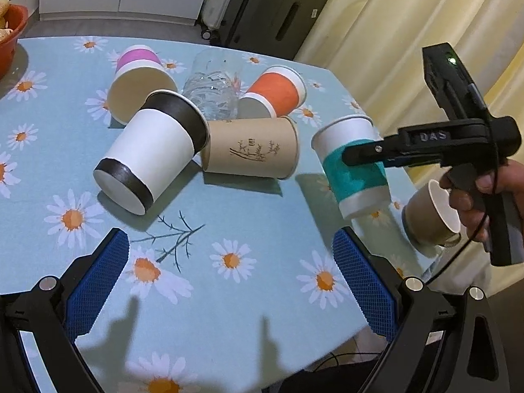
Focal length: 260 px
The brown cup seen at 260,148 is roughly 5.6 cm across.
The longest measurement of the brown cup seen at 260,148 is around 9.2 cm.
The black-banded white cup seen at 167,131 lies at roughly 19.9 cm from the camera.
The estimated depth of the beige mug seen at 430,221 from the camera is 28.1 cm.
